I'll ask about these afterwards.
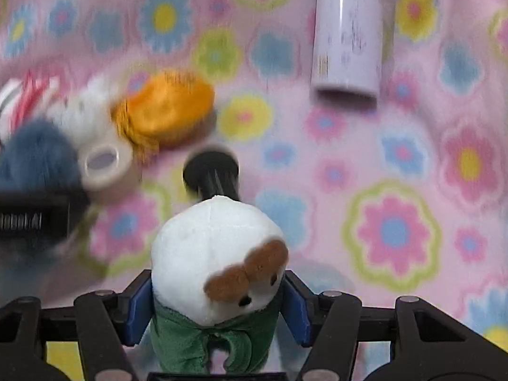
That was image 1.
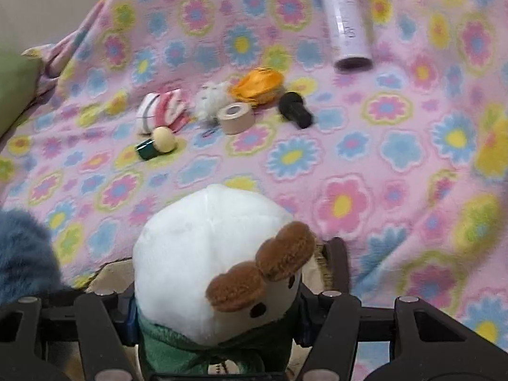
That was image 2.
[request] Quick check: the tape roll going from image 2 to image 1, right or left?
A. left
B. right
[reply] A.
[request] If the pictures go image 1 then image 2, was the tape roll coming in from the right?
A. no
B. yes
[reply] A.
